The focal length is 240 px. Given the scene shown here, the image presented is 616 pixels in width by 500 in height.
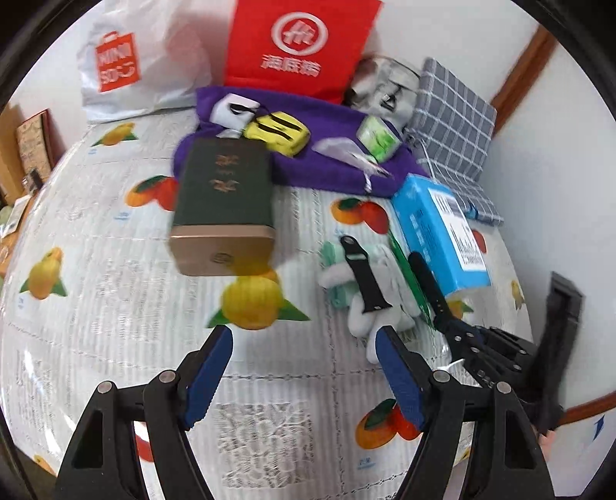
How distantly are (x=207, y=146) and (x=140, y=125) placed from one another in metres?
0.218

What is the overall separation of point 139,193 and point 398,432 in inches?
14.65

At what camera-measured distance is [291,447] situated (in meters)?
0.150

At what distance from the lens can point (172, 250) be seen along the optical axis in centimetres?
15.3

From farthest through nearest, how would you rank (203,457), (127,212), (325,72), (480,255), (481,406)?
(325,72), (480,255), (127,212), (203,457), (481,406)

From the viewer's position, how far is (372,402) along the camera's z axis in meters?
0.184

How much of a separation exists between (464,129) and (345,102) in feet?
0.883

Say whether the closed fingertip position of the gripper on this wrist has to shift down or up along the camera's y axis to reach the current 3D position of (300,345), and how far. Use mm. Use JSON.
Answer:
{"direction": "down", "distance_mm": 31}

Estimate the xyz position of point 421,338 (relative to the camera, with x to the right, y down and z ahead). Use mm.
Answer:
(128, 77, 227)

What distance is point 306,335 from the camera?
19.8 cm

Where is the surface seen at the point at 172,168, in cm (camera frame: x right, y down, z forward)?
(-14.9, -11.2, 22.2)

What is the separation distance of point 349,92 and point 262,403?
0.530 m

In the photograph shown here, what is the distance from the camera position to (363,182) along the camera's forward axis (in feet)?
0.904

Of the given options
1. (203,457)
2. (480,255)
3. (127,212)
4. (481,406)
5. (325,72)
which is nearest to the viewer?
(481,406)

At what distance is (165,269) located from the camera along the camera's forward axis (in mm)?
189

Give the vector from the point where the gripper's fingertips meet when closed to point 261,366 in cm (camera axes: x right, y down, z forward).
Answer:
(-3.4, 4.5, 4.6)

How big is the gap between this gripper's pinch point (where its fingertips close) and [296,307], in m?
0.078

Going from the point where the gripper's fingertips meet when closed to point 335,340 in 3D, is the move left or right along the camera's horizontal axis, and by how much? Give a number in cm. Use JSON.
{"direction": "right", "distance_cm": 2.8}

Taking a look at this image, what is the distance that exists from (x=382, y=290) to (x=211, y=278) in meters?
0.159

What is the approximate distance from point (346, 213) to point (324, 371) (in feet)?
0.595

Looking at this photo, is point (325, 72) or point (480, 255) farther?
point (325, 72)

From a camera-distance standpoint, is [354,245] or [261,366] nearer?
[261,366]

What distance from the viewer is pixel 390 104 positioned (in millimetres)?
364

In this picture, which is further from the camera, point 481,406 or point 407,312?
point 407,312

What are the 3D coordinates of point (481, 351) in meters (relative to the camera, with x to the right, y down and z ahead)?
(0.157, 0.075, 0.156)

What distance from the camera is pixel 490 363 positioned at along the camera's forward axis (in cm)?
13.8

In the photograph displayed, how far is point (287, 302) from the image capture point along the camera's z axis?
0.208 metres
